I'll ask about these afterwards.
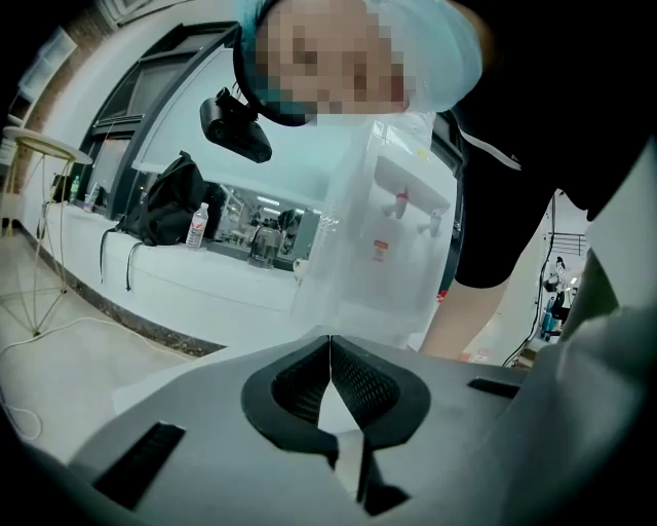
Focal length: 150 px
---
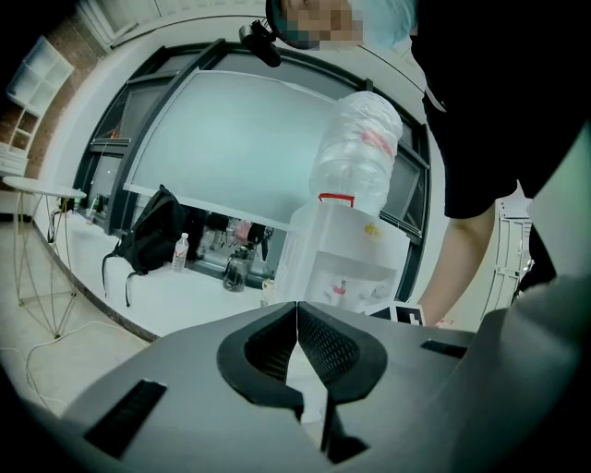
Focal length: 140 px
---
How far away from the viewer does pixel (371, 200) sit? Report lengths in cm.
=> roughly 37.2 centimetres
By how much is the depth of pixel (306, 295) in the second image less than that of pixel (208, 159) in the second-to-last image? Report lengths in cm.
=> 42.1 centimetres
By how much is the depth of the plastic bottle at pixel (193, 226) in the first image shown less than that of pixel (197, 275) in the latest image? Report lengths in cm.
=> 14.9 centimetres
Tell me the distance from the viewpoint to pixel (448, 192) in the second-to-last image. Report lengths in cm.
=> roughly 35.5 centimetres
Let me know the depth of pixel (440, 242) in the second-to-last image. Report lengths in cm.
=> roughly 37.9 centimetres
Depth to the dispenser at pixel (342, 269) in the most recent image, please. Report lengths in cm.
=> roughly 32.6 centimetres
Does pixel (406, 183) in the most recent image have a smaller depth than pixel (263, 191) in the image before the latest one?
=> no
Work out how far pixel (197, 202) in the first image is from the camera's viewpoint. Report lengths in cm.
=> roughly 63.2 centimetres
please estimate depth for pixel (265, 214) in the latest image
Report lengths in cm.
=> roughly 98.1 centimetres
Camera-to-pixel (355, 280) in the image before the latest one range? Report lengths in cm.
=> roughly 33.3 centimetres
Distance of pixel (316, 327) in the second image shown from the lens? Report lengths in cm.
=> roughly 8.3 centimetres
